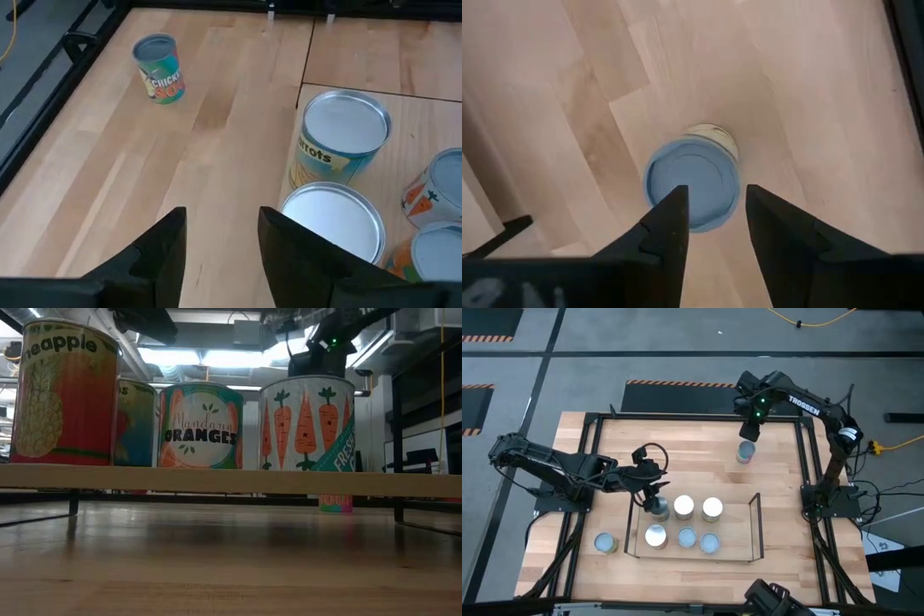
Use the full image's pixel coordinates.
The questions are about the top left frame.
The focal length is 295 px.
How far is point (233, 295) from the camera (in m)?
0.317
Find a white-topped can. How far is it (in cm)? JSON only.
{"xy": [332, 228], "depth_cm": 20.1}
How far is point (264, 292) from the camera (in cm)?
31.3
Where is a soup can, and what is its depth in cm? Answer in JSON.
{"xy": [157, 68], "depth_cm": 42.3}
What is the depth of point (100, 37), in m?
0.584
